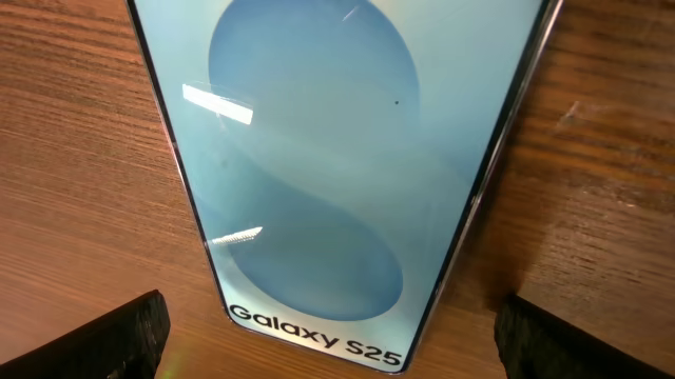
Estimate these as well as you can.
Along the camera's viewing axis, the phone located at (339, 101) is 6.6 cm out.
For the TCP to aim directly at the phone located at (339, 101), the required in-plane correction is 0.1 cm right and 5.9 cm up.
